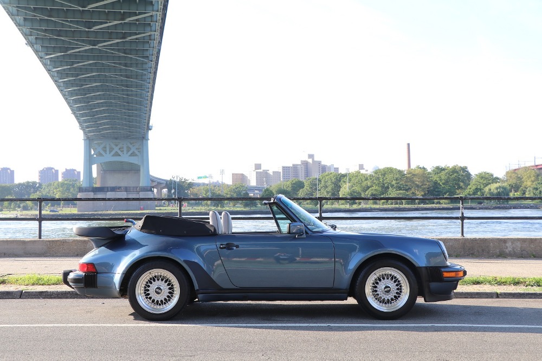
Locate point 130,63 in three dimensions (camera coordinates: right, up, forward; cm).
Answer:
(-1263, 1058, 5122)

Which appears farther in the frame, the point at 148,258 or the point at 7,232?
the point at 7,232

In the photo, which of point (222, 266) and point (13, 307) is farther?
point (13, 307)

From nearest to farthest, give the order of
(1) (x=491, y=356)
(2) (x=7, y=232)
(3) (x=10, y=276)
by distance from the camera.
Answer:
1. (1) (x=491, y=356)
2. (3) (x=10, y=276)
3. (2) (x=7, y=232)

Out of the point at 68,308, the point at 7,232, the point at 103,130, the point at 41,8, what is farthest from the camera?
the point at 103,130

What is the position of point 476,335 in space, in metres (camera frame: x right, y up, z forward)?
(1.72, -1.30, 4.76)

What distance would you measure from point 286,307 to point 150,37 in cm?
4035

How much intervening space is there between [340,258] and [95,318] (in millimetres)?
2477

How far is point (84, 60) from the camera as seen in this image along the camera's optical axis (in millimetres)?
49594

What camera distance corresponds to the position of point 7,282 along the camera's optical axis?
24.8 ft

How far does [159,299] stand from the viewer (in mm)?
5383

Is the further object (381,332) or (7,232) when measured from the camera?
(7,232)

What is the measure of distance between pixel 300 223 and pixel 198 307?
1.64 m

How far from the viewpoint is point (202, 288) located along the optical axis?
533cm

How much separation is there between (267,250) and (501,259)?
6336 millimetres

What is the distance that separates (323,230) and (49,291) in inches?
140

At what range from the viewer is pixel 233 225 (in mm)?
6008

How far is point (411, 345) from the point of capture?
441 centimetres

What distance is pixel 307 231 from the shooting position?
18.0 feet

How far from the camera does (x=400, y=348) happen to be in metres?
4.29

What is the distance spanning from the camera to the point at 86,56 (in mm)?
49312

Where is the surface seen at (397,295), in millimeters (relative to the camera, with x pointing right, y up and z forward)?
(1200, -1087, 5387)

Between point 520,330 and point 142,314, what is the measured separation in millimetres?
3417
